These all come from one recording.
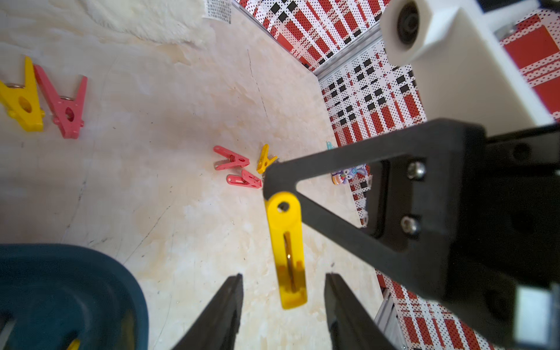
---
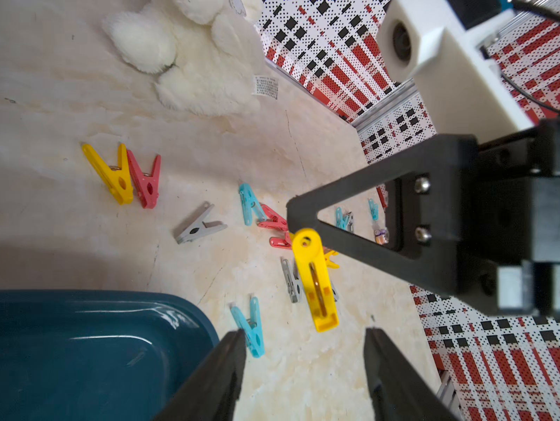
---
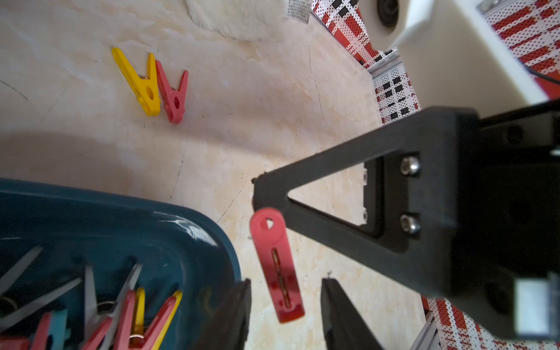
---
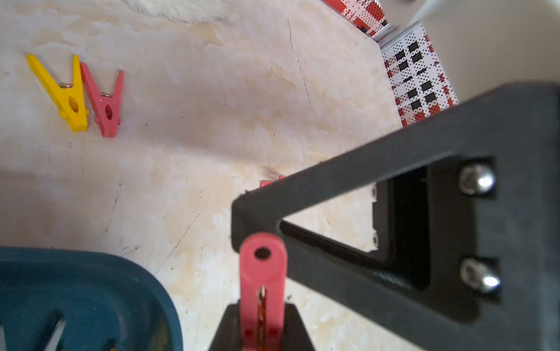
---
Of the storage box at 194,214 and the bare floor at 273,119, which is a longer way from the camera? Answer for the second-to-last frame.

the bare floor

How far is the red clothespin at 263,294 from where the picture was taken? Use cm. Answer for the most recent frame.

7.1 cm

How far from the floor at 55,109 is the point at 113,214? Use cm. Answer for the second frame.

9.6 cm

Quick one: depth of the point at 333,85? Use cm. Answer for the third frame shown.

46.3 cm

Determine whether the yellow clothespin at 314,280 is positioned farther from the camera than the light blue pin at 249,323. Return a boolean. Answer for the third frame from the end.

false

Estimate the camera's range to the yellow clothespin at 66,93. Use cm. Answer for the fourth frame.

16.1 cm

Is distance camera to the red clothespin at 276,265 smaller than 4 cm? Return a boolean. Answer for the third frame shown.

false

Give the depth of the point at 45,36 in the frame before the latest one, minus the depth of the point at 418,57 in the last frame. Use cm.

-51.1 cm

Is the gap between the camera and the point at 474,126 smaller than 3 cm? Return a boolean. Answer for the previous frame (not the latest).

false

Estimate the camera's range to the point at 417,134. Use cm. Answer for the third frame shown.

7.0 cm

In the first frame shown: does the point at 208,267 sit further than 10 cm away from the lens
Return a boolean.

true

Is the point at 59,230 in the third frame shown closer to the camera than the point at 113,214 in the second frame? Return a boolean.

true

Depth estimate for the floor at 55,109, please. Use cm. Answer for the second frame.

22.2 cm

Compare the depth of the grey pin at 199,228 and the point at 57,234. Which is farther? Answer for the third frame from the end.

the grey pin at 199,228

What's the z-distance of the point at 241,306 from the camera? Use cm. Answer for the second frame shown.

27.0 cm

